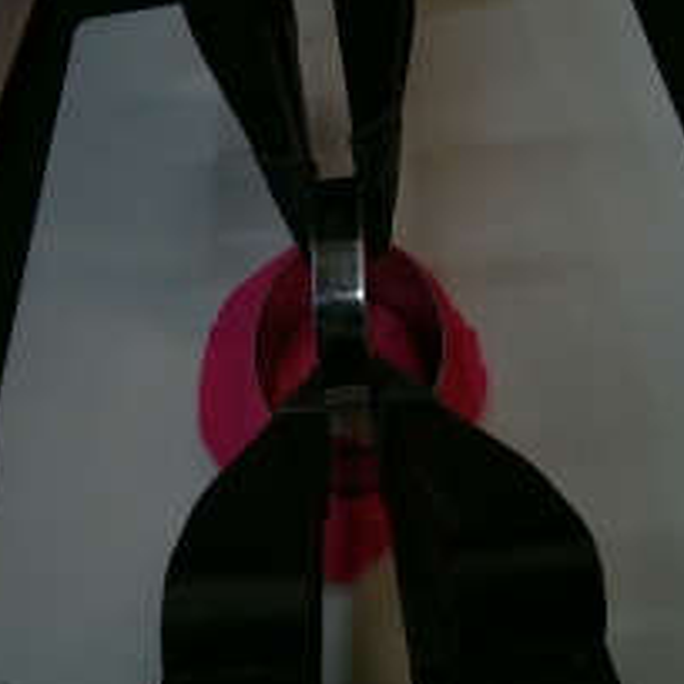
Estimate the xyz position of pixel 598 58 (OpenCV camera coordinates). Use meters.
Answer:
(0.092, -0.076, 0.187)

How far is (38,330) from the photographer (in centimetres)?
17.0

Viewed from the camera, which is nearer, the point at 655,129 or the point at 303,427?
the point at 303,427

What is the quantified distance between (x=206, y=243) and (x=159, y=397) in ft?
0.139

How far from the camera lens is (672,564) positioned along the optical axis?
5.36 inches

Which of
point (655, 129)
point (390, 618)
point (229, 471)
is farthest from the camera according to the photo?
point (655, 129)

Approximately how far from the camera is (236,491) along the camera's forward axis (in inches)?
3.70

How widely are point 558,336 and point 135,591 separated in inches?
5.23

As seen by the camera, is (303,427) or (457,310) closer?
(303,427)

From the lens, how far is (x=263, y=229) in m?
0.176

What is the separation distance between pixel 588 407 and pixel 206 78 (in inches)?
6.26

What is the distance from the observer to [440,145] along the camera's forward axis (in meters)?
0.181

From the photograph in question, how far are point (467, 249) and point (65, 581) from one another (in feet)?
0.460

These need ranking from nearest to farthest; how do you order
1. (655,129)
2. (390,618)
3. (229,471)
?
(229,471) → (390,618) → (655,129)

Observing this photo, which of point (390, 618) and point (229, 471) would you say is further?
point (390, 618)

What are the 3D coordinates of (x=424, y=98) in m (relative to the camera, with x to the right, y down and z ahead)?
(0.029, -0.065, 0.188)

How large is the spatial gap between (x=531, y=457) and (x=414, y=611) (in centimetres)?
5.6

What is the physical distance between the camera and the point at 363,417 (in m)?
0.113

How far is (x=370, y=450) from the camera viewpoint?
0.121m

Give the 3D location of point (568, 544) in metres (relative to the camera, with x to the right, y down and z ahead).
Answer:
(0.032, 0.021, 0.074)

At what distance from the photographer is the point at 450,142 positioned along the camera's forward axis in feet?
0.593

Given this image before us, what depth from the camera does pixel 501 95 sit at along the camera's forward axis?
0.185 m

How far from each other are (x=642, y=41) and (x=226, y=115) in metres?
0.152
